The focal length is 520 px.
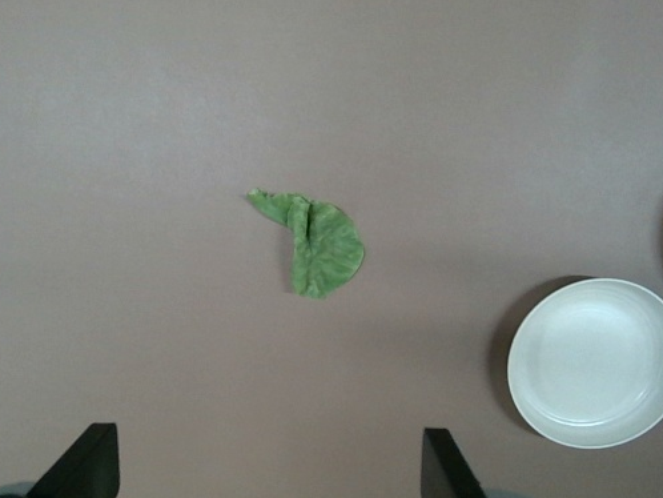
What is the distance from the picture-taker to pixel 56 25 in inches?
21.54

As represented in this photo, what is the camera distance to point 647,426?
0.60 meters

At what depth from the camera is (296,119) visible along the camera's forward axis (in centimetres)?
56.8

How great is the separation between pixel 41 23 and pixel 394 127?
401 mm

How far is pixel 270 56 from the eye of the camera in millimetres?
559

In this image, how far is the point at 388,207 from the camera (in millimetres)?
583

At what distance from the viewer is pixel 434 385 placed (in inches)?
24.07

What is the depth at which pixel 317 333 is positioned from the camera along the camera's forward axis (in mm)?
600

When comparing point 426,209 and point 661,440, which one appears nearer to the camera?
point 426,209

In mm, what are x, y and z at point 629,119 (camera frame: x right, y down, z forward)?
(323, -141, 578)

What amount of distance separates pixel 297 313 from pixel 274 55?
0.29m

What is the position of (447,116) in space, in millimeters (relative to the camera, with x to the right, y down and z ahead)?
(126, -144, 572)

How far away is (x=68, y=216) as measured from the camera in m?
0.57

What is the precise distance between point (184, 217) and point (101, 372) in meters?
0.21

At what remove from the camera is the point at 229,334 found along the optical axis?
597 millimetres

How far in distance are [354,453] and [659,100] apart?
1.718ft

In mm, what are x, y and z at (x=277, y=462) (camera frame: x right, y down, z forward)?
(-66, 260, 619)

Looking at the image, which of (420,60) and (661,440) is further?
(661,440)

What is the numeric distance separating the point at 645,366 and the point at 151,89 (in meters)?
0.64

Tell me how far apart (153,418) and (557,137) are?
0.57 m

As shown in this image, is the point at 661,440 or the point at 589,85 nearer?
the point at 589,85
